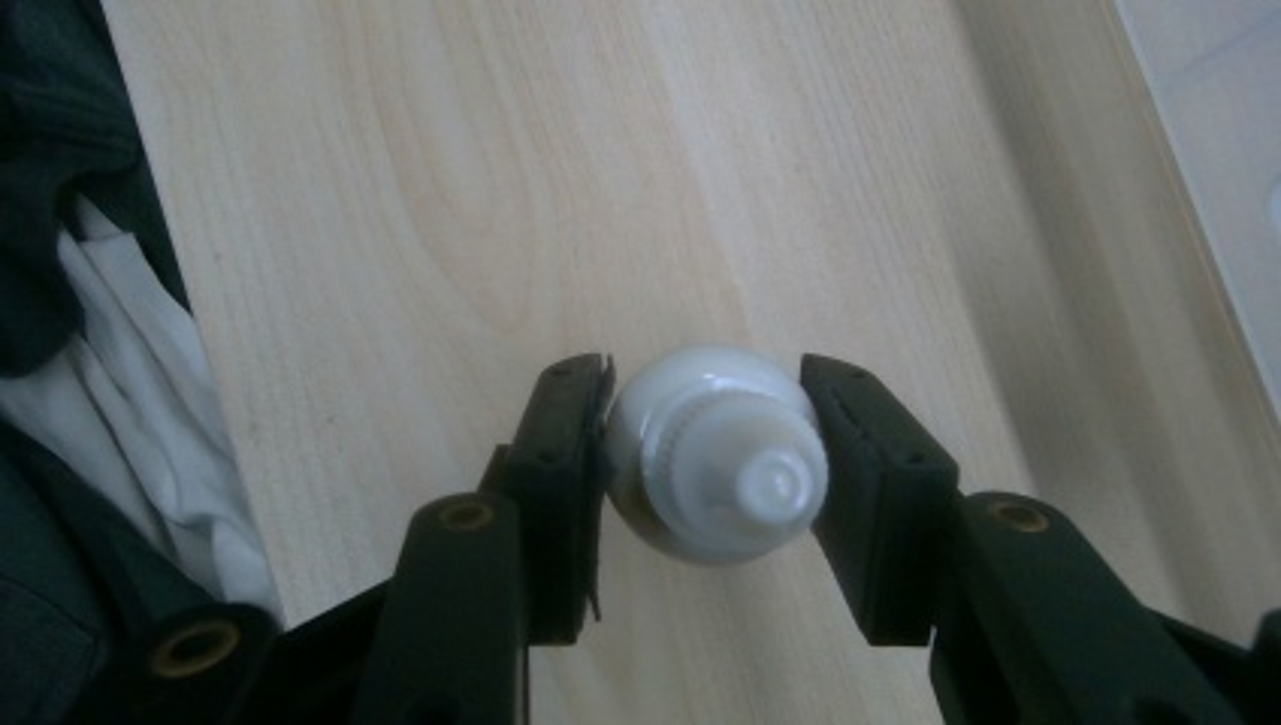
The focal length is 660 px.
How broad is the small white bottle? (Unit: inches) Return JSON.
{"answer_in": 1.1}
